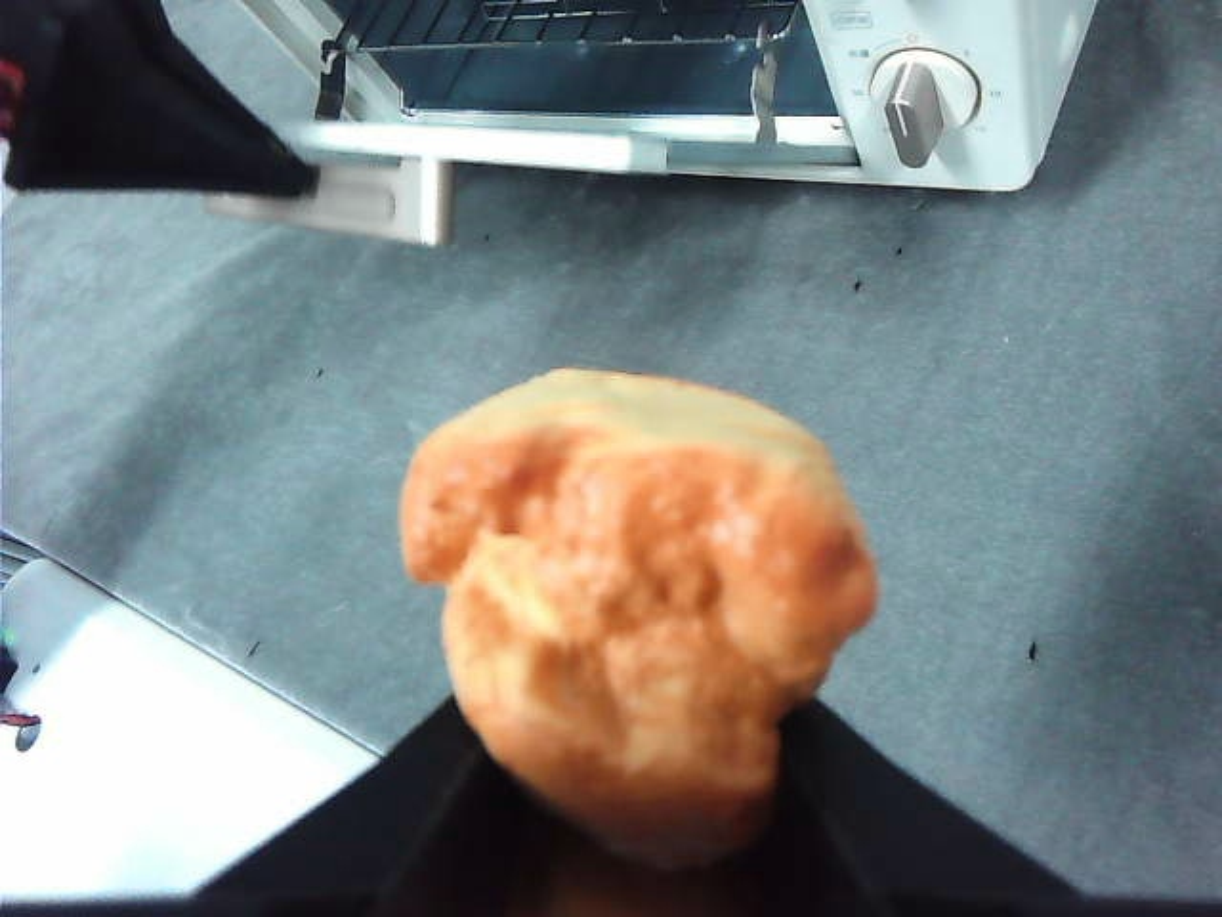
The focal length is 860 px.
A grasp on the bread requires a jaw opening of about 0.045 m.
The camera is separated from the bread by 0.078 m.
